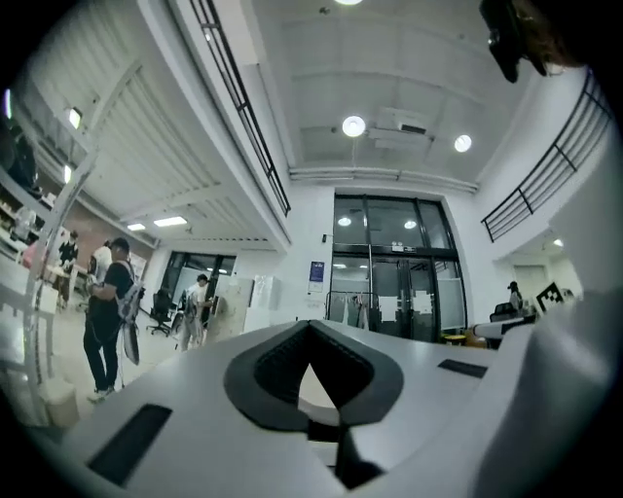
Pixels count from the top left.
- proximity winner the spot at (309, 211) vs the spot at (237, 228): The spot at (237, 228)
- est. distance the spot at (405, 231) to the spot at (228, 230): 4.07 m
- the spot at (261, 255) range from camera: 3.15 m
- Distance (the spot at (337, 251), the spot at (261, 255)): 1.66 m
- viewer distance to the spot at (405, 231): 3.17 m
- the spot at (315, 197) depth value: 3.59 m
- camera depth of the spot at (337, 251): 3.15 m
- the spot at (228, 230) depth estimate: 2.93 m
